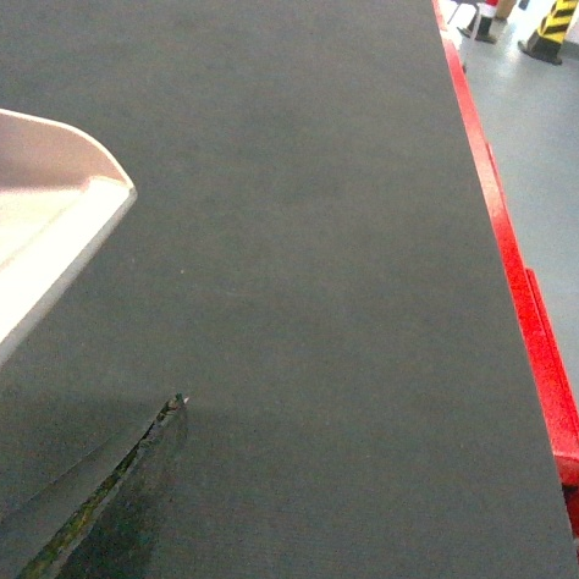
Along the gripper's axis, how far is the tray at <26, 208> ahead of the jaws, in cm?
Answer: 14.5 cm.
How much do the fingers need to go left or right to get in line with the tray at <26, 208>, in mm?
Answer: Left: 164 mm.
